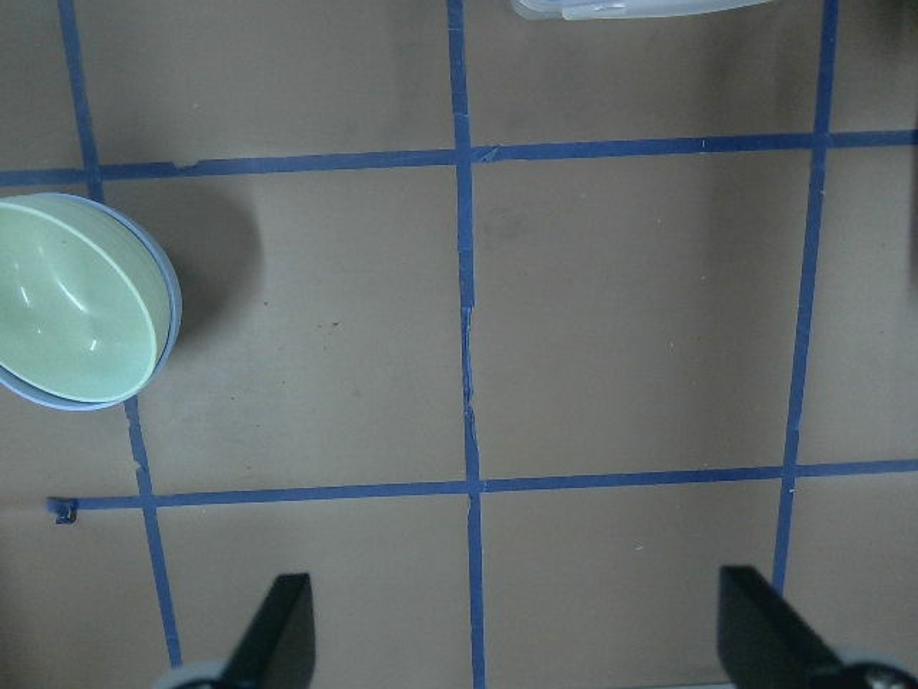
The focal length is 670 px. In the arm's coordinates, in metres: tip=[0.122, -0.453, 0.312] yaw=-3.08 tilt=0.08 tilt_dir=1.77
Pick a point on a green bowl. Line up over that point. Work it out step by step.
Green bowl: at (83, 297)
Going straight down, the gripper lands at: (474, 340)
Offset right in the picture ≈ -0.255 m
Offset up in the picture ≈ 0.041 m
Picture right, in the arm's axes = (cos(yaw), sin(yaw)) = (cos(-3.08), sin(-3.08)) = (-0.998, -0.062)
Picture up, in the arm's axes = (-sin(yaw), cos(yaw)) = (0.062, -0.998)
Move = offset right * picture right + offset up * picture up = -0.255 * (-0.998, -0.062) + 0.041 * (0.062, -0.998) = (0.257, -0.025) m
Target = tip + move = (0.122, -0.453) + (0.257, -0.025) = (0.379, -0.478) m
Distance to move = sqrt(0.257^2 + (-0.025)^2) = 0.258 m
Lined up before moving (within 0.02 m)? 0.258 >= 0.02, so no
